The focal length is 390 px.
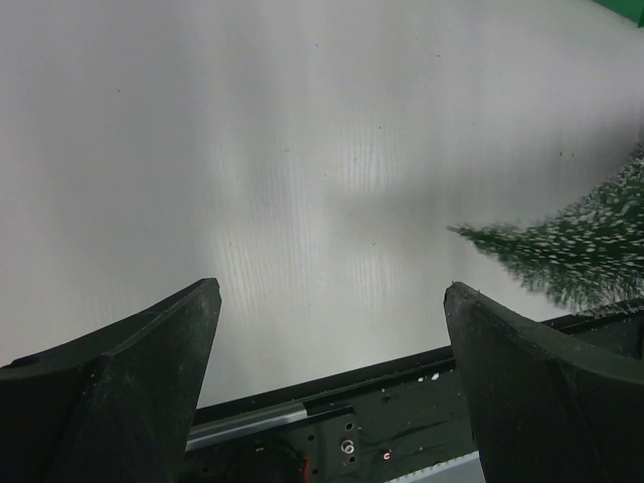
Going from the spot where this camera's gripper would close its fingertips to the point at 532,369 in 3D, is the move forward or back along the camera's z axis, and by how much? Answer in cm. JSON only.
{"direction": "back", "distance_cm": 6.6}

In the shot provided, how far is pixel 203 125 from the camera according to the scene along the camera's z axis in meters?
0.305

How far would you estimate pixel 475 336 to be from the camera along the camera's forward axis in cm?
11.7

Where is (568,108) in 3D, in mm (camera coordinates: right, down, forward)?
(255, -142, 412)

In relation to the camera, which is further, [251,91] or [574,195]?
[574,195]

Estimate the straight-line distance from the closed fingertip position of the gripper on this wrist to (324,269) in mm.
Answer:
212

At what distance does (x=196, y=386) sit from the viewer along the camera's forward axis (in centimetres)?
12.6

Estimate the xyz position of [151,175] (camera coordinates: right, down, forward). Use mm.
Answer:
(-135, -51, 300)

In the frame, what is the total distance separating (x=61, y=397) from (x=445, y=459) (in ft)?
1.582

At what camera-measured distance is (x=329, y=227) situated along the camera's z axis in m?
0.355

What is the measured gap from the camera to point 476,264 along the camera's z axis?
0.415 meters

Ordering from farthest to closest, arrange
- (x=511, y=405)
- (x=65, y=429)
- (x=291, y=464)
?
(x=291, y=464) → (x=511, y=405) → (x=65, y=429)

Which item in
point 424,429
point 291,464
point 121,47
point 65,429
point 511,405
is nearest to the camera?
point 65,429

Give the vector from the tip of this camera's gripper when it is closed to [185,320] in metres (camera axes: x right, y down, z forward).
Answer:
(-0.043, 0.004, -0.032)

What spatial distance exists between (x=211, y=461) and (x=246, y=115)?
309 millimetres

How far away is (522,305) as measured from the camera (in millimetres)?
449

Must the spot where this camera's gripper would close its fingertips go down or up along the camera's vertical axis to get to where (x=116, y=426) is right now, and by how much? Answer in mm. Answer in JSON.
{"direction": "down", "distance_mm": 19}

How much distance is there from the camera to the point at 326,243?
357 mm

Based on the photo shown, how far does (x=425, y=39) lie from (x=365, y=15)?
0.059m

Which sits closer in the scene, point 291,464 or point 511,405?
point 511,405

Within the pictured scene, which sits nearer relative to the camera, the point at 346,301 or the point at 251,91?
the point at 251,91

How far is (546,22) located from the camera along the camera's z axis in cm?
38.3

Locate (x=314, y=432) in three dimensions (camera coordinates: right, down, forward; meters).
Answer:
(-0.013, 0.189, 0.388)

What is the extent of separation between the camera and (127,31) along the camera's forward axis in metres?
0.277

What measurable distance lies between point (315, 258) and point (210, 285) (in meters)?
0.216

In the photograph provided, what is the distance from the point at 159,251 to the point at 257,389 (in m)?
0.156

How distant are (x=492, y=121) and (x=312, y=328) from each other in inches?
10.55
